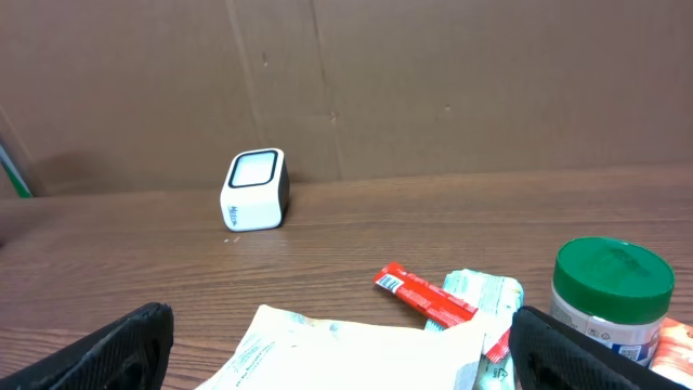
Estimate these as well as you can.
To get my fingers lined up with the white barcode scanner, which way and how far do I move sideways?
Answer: Left 13.4 centimeters.
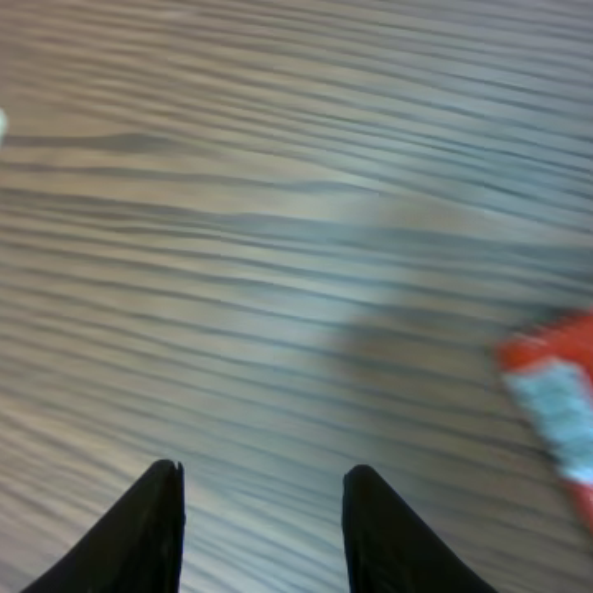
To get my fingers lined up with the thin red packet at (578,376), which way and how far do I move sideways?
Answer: Right 8.7 centimeters.
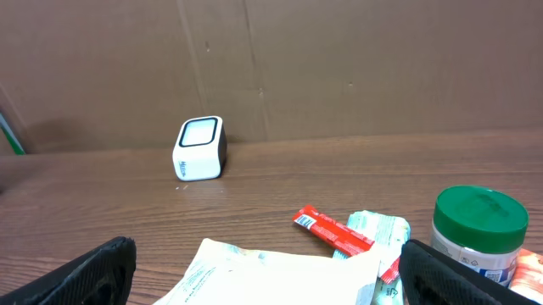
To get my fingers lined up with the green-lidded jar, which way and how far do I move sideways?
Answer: Right 16.5 centimeters.
